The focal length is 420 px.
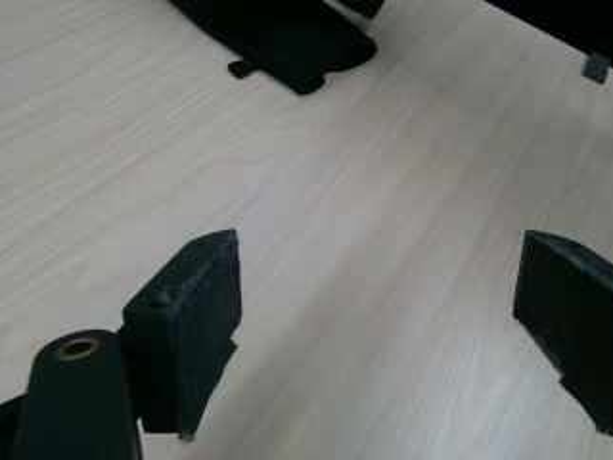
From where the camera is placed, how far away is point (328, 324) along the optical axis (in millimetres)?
205

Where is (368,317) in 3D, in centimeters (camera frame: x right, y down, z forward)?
(3.2, 4.4, 20.9)

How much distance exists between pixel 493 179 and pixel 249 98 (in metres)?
0.17

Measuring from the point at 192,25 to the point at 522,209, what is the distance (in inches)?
10.61

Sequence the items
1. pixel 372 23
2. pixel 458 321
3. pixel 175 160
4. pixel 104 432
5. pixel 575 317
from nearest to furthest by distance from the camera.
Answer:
pixel 104 432 → pixel 575 317 → pixel 458 321 → pixel 175 160 → pixel 372 23

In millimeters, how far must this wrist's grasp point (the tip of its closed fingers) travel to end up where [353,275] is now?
110

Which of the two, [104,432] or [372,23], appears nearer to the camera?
[104,432]

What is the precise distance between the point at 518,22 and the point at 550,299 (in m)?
0.41

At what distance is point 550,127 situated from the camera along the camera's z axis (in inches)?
12.24

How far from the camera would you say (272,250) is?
0.731ft

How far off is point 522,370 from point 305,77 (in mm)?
226

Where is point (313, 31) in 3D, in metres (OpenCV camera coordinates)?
(0.006, -0.149, 0.312)

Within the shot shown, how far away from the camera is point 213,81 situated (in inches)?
11.25

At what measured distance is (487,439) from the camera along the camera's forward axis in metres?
0.18

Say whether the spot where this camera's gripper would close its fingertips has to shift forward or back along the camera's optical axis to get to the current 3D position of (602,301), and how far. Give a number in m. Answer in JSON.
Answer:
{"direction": "back", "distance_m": 0.043}

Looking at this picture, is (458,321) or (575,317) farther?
(458,321)

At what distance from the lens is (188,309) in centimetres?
7.2

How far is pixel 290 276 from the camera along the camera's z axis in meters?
0.22

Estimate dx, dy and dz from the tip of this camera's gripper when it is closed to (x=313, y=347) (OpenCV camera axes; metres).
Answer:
(-0.016, 0.048, 0.086)

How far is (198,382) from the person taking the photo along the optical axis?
0.08 meters

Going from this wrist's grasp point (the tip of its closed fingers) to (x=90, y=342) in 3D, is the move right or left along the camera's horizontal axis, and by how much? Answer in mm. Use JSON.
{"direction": "left", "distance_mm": 54}

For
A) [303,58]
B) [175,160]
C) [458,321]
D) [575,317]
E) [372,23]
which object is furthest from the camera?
[372,23]

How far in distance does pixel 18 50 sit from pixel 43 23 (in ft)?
0.10

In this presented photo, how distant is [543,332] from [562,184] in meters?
0.24

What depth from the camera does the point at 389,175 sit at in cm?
26.2

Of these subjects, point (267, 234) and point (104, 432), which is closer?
point (104, 432)

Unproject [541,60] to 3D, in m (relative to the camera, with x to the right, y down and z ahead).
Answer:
(0.214, -0.155, 0.361)
